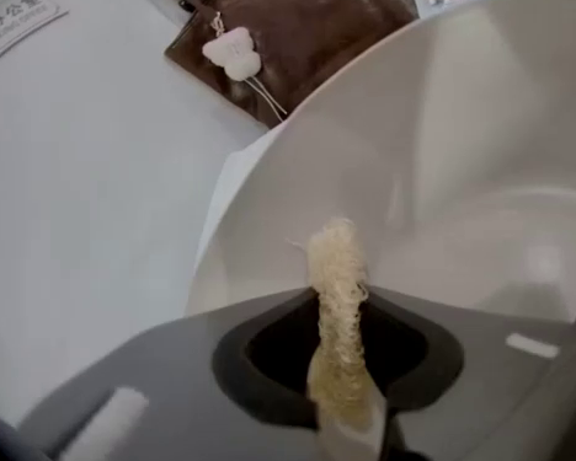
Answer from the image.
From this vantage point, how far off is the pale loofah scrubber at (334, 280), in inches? 3.5
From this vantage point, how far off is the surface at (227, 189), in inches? 8.4
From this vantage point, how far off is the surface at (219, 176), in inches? 10.1
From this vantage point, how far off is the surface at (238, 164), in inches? 8.6
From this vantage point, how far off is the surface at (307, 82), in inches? 8.9
